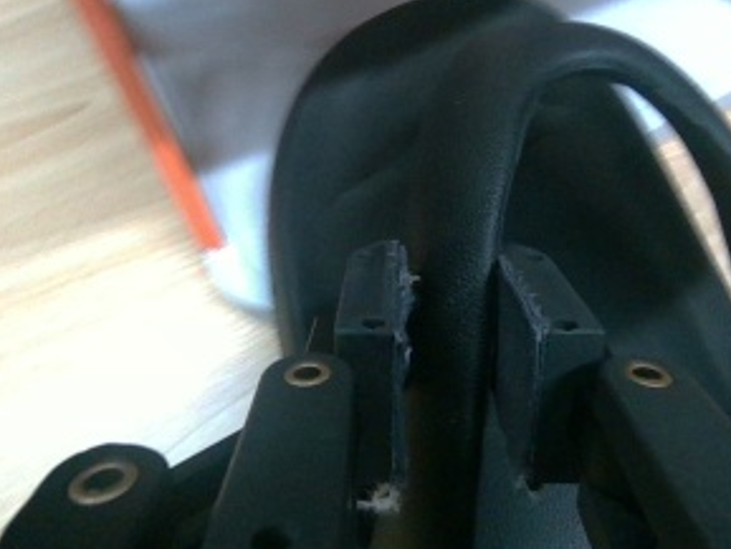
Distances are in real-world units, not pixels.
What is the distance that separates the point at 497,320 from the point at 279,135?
13.0 cm

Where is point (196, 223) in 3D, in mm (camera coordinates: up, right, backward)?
(15, -51, -167)

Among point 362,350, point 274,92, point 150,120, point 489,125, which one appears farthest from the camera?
point 274,92

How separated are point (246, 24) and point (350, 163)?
10.0 cm

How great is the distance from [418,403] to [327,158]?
0.345 feet

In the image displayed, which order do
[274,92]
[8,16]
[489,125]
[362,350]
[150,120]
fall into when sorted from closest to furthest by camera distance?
[362,350] → [489,125] → [150,120] → [274,92] → [8,16]

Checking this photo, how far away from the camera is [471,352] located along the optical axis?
9.1cm

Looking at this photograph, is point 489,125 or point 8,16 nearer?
point 489,125

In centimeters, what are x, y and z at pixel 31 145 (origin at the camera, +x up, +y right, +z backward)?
(5.0, -13.0, -21.8)

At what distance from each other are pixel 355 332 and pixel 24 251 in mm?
163

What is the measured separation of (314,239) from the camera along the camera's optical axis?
0.166 m

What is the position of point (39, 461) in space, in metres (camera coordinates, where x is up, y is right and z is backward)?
(-0.052, -0.090, -0.155)

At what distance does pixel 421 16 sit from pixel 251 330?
0.122 meters

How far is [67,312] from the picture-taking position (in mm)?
178

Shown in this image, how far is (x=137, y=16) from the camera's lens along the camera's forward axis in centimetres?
23.8

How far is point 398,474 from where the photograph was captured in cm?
7.9

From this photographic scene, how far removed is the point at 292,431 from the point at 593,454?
0.135ft

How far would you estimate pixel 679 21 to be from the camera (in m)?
0.211

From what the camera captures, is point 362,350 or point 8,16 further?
point 8,16

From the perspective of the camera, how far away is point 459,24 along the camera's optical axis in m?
0.188

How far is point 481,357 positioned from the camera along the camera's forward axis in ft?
0.300

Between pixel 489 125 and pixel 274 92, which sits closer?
pixel 489 125

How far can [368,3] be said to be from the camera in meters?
0.233
